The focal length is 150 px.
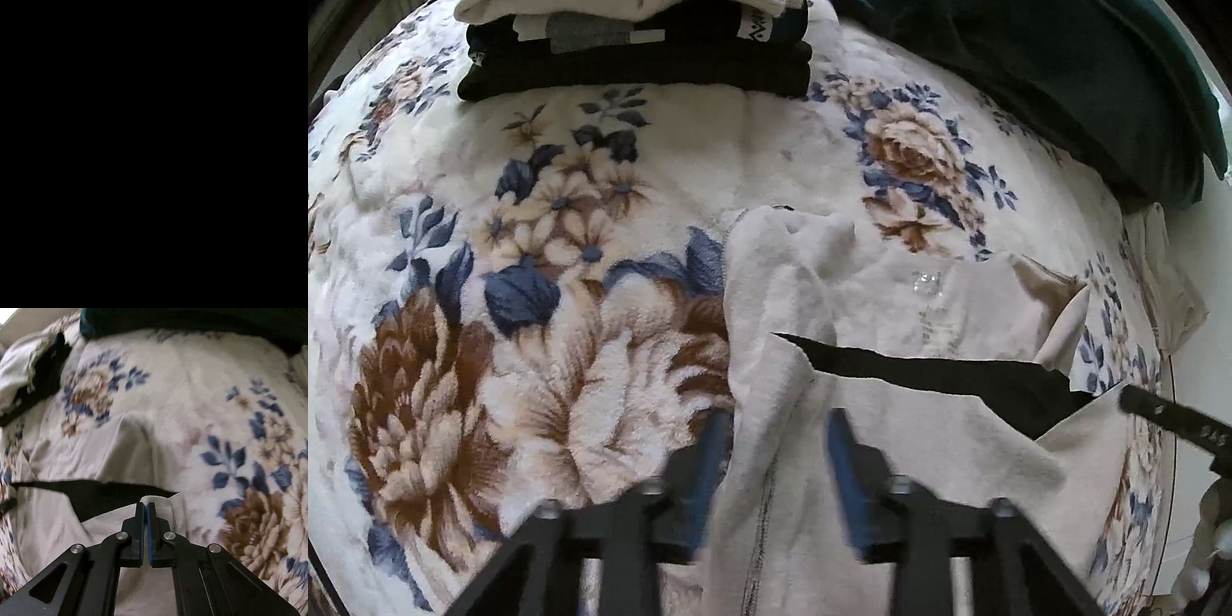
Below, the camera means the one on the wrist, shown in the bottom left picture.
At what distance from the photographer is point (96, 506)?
0.187 metres

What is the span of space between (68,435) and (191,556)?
275mm

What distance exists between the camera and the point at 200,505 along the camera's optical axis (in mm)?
181

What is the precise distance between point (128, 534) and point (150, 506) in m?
0.042

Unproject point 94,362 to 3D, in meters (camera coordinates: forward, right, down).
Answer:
(0.275, -0.138, -0.244)

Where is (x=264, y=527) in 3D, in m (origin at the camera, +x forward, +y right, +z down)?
(0.156, 0.168, 0.095)

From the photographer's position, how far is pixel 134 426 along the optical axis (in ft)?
0.505

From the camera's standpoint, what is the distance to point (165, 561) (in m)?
0.063

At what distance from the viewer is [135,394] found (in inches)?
9.20

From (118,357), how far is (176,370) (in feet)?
0.456

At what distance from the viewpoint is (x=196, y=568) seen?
5.1 centimetres

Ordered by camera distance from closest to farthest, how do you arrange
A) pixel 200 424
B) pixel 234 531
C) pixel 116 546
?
1. pixel 116 546
2. pixel 234 531
3. pixel 200 424

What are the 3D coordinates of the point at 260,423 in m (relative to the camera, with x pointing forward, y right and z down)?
(0.193, 0.181, -0.067)

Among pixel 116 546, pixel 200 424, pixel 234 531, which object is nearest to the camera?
pixel 116 546

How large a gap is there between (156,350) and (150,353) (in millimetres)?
17

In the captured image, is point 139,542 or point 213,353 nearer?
point 139,542

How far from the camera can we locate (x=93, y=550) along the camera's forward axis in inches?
2.53

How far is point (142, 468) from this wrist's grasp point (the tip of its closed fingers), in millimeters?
59

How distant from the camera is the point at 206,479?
0.188 metres

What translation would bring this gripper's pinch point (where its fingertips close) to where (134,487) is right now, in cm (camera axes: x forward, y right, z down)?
(5.6, -1.8, -1.0)

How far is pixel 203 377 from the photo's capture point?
0.223 metres

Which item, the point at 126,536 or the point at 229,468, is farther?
the point at 229,468

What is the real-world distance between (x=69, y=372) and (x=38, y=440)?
0.198 meters

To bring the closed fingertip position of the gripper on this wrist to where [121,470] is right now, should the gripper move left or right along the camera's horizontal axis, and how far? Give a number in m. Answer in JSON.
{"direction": "left", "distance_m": 0.031}

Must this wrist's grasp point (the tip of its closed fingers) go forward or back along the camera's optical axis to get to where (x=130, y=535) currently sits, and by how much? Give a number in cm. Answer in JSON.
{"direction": "back", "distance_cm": 4.7}

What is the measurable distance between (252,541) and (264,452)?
135 mm

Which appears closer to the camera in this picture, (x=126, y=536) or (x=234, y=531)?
(x=126, y=536)
